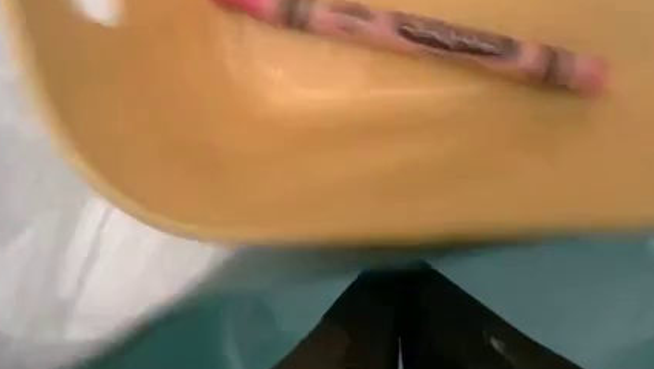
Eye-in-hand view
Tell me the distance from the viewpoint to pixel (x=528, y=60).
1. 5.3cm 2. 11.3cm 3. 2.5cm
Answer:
2
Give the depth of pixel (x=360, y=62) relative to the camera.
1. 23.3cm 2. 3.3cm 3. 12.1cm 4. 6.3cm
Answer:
3
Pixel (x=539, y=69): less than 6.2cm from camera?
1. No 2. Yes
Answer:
1
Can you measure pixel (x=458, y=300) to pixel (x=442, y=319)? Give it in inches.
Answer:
0.3in
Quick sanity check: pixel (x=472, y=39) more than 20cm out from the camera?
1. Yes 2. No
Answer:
2
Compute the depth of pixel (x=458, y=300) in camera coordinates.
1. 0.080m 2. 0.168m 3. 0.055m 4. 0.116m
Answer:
1
